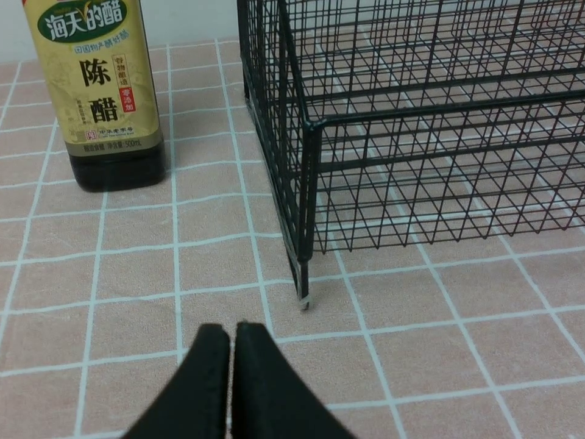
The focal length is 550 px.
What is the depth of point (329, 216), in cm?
33.7
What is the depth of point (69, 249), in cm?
33.3
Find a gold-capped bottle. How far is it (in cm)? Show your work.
Location: (101, 91)
Edge pixels: (51, 98), (153, 81)
Apparent size = √((153 − 51)² + (98 − 81)²) = 103 px
Real size ≈ 6.0 cm
Depth = focal length × real size ÷ apparent size = 550 × 6.0 ÷ 103 = 32.0 cm
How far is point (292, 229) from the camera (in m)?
0.287
